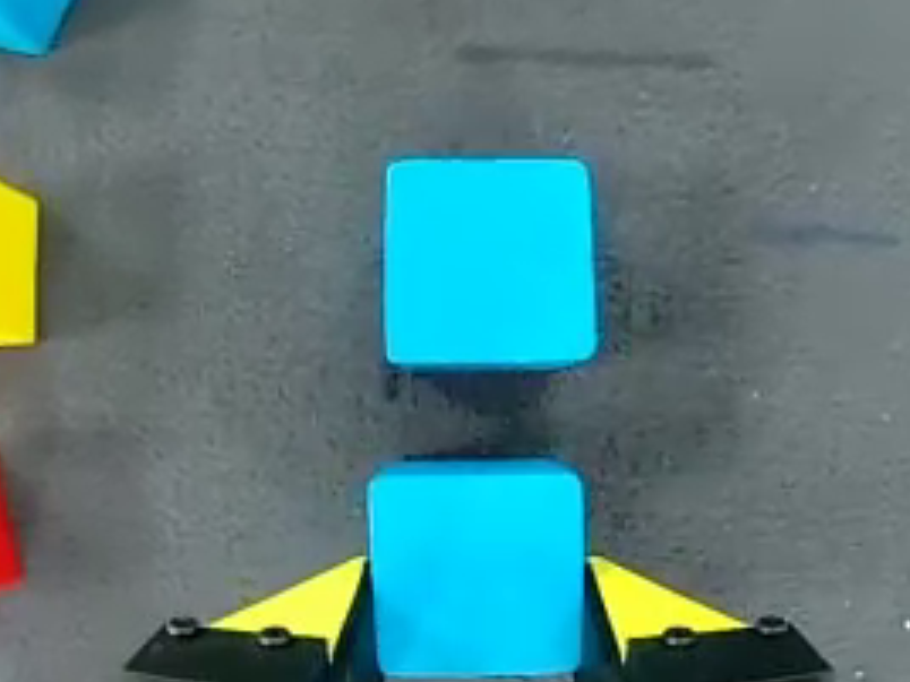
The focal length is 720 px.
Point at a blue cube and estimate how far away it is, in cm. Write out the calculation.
Location: (477, 568)
Endpoints: (371, 568), (585, 568)
Size in pixels = 585 − 371 = 214 px
Physical size ≈ 2.8 cm
Distance = focal length × physical size ÷ size in pixels = 720 × 2.8 ÷ 214 = 9.4 cm
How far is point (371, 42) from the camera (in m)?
0.135
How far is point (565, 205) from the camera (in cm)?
10.1
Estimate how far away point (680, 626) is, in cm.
7.9
